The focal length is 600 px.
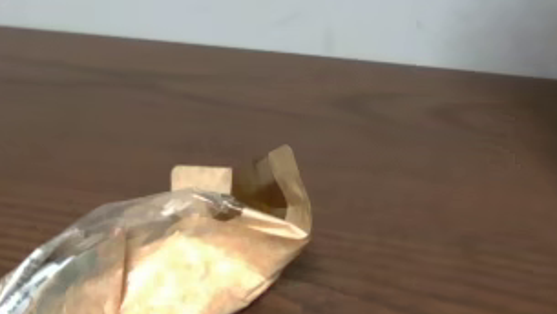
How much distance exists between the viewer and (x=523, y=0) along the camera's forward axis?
0.554 m

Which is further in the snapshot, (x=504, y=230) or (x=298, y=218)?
(x=504, y=230)

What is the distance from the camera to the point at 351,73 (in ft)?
1.919

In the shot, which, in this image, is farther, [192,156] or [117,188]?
[192,156]

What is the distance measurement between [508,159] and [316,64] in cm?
22.3

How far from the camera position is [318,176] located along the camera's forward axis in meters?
0.430

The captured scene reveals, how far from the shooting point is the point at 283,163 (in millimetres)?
299

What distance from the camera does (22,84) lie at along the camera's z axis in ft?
1.783

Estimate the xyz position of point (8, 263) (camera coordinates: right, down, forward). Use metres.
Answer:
(-0.156, 0.062, 0.348)

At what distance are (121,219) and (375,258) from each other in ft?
0.505

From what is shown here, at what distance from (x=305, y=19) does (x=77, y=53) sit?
0.233m

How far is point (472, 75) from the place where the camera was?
589mm

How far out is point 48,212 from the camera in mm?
388

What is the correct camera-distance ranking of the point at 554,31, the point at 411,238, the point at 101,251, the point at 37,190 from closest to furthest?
1. the point at 101,251
2. the point at 411,238
3. the point at 37,190
4. the point at 554,31

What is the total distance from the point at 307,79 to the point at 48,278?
356mm

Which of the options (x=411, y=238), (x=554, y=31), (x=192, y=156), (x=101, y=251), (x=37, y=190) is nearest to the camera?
(x=101, y=251)

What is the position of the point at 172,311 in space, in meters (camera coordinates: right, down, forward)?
(-0.053, 0.077, 0.301)

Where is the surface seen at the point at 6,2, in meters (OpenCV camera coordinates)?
(-0.294, -0.167, 0.649)

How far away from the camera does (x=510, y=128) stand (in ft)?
1.638

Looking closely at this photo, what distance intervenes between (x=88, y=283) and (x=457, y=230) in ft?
0.752

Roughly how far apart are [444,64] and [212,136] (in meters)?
0.268

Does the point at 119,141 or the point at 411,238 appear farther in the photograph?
the point at 119,141

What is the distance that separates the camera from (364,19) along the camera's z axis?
59.1 cm
